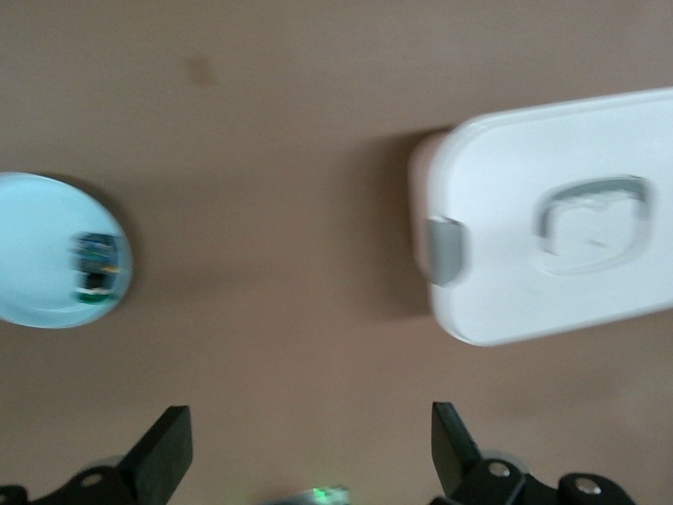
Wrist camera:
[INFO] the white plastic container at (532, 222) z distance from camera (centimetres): 39.1
